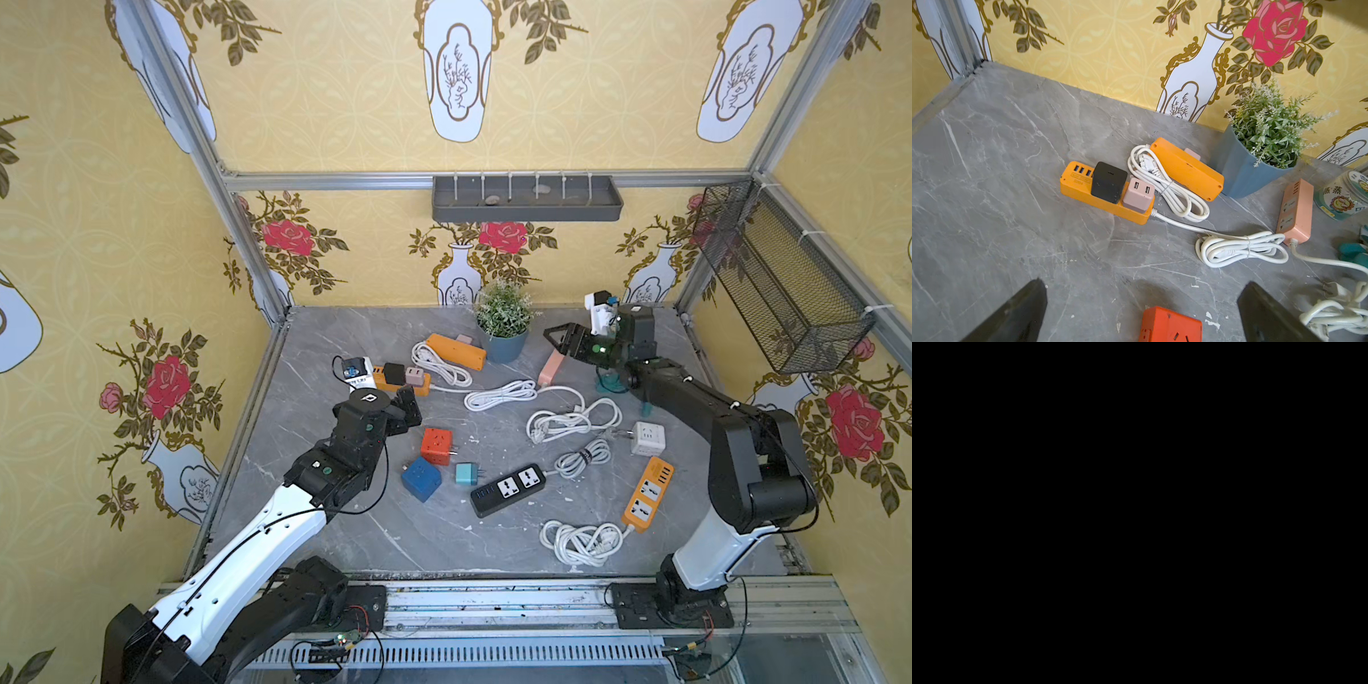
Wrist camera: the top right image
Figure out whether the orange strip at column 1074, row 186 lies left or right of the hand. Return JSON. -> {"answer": "left"}
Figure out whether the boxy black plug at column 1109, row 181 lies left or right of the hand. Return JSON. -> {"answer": "left"}
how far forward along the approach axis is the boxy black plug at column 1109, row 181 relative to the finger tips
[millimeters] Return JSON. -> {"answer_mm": 194}
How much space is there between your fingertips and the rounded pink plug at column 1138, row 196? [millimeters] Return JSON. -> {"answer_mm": 207}
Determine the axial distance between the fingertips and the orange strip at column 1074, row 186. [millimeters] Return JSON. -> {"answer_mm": 225}
